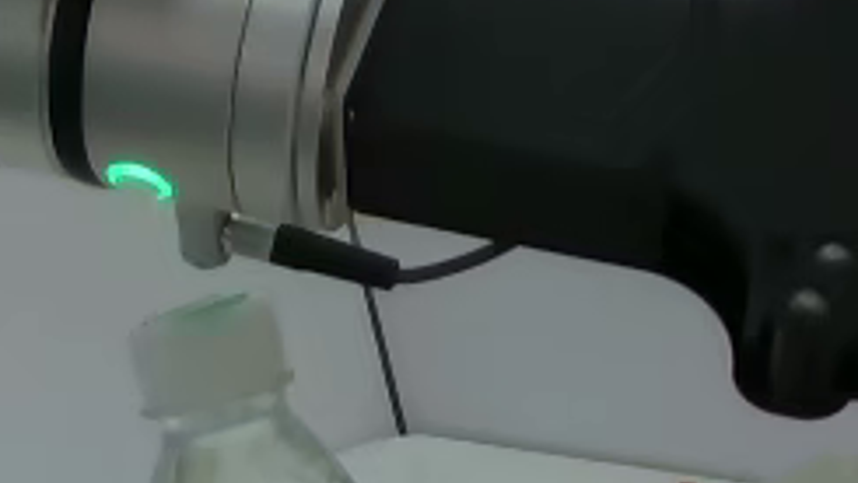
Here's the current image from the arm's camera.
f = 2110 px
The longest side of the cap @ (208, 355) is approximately 29mm.
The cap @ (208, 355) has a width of 21mm.
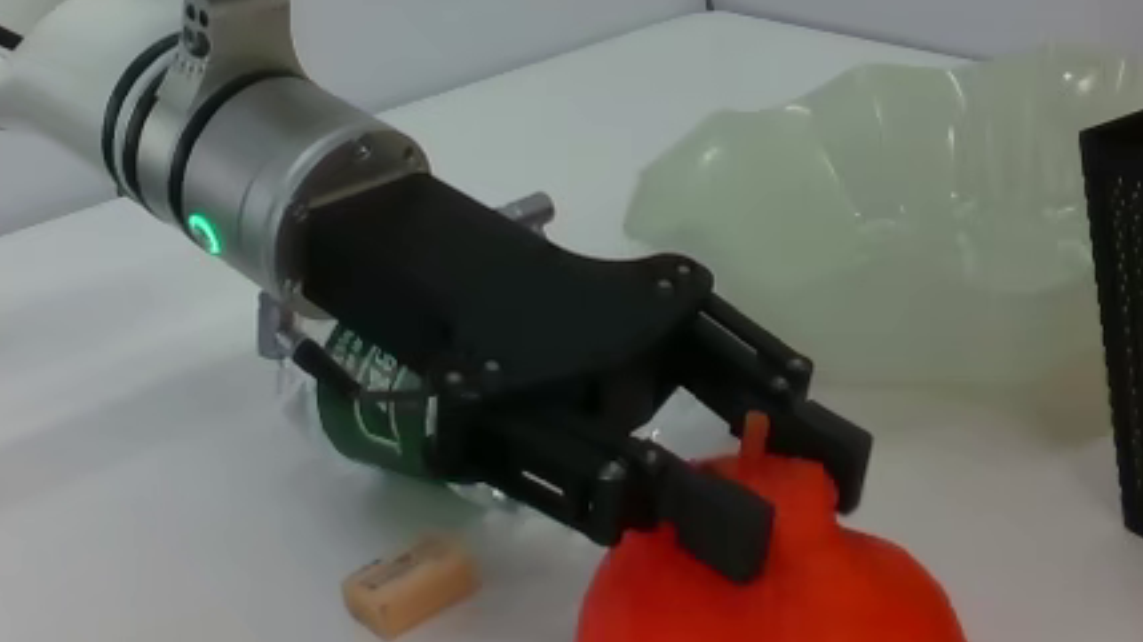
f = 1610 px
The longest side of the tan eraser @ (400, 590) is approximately 35mm.
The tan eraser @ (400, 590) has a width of 19mm.
